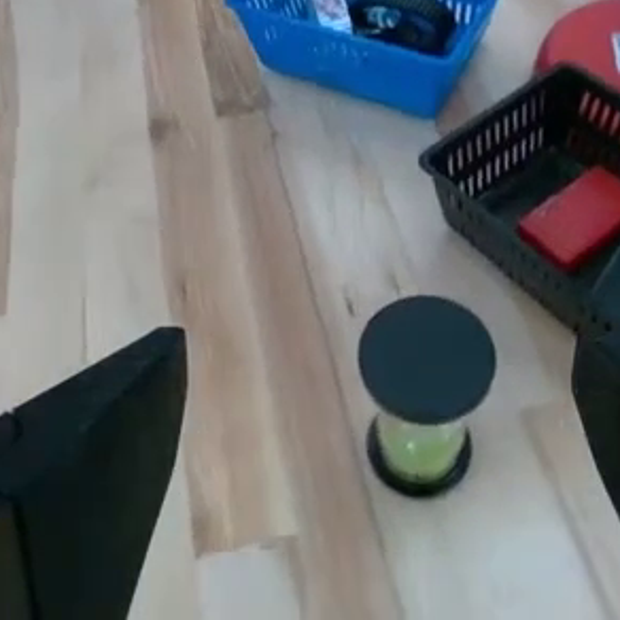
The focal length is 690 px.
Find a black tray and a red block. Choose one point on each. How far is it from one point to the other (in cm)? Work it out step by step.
Black tray: at (563, 128), depth ≈ 39.3 cm
Red block: at (582, 217), depth ≈ 35.7 cm
Difference across the image ≈ 5.2 cm
Depth difference = 39.3 - 35.7 = 3.6 cm
Total distance = sqrt(difference across the image^2 + depth difference^2) = sqrt(5.2^2 + 3.6^2) = 6.3 cm
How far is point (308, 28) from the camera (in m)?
0.408
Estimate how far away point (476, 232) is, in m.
0.352
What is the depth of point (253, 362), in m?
0.345
